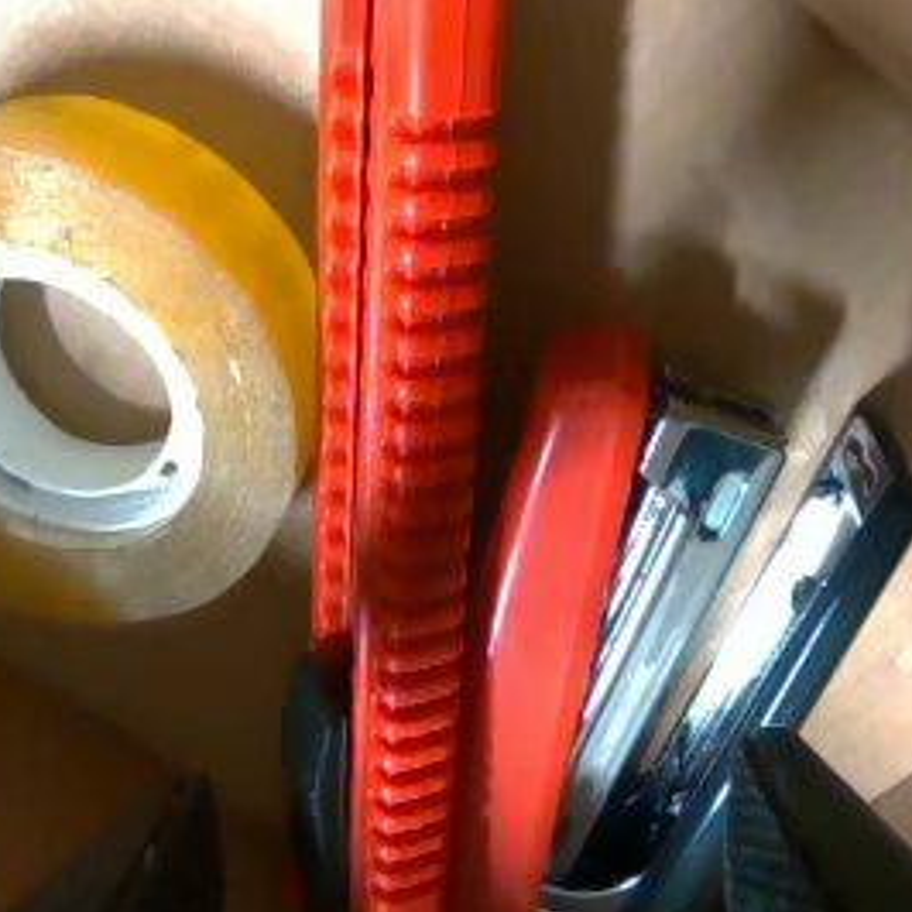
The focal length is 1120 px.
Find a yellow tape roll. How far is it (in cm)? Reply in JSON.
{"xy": [70, 200], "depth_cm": 10.7}
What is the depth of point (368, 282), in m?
0.100
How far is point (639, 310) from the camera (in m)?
0.121
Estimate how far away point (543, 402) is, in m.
0.111
